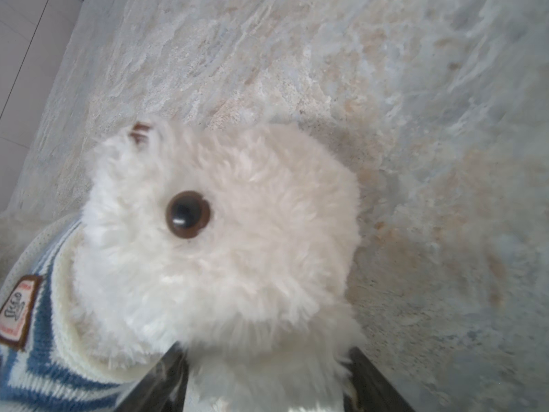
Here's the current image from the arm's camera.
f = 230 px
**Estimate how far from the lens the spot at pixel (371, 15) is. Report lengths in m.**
Around 0.176 m

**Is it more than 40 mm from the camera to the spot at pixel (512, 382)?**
Yes

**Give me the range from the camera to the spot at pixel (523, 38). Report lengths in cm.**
Around 13.3 cm

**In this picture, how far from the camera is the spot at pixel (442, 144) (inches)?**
Around 5.3 in

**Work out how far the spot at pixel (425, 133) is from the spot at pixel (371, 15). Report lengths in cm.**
Around 9.5 cm

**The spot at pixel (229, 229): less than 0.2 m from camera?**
Yes

